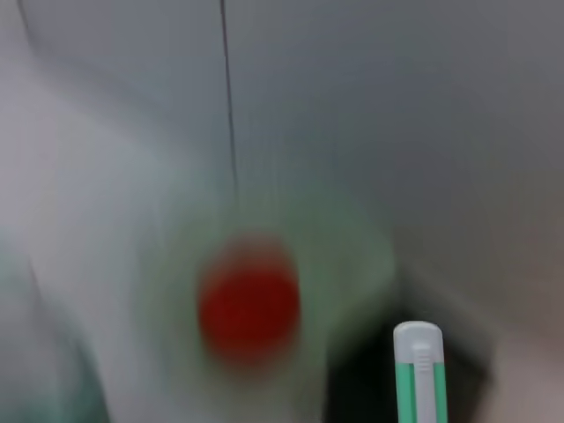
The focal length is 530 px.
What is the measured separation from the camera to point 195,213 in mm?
534

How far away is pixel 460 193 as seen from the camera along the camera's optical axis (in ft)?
1.417

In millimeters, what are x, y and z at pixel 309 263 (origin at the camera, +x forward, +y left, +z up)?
(485, -20, -46)

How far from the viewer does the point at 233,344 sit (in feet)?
1.376

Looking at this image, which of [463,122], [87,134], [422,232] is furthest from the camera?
[87,134]

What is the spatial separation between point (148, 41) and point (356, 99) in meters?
0.274

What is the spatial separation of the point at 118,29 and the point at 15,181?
0.680 ft

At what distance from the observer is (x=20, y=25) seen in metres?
0.766

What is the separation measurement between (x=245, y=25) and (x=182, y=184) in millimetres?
176

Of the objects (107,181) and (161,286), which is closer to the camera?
(161,286)

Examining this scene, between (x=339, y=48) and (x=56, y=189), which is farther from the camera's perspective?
(x=56, y=189)

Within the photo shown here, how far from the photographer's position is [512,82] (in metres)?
0.363

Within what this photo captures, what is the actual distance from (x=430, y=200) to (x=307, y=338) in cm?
15.5

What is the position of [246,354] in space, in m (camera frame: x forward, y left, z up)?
(0.419, 0.033, -0.111)

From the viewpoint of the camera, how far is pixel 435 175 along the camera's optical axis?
0.438 m

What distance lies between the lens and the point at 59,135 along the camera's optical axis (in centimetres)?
61.7

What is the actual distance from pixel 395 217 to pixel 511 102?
0.153 metres

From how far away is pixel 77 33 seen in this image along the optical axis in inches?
26.76

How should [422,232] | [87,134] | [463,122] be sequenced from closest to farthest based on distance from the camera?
[463,122] → [422,232] → [87,134]

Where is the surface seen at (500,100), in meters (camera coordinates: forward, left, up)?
(0.373, -0.148, 0.078)

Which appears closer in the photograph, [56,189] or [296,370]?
[296,370]

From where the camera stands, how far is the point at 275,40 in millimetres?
474

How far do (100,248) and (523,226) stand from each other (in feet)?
1.210
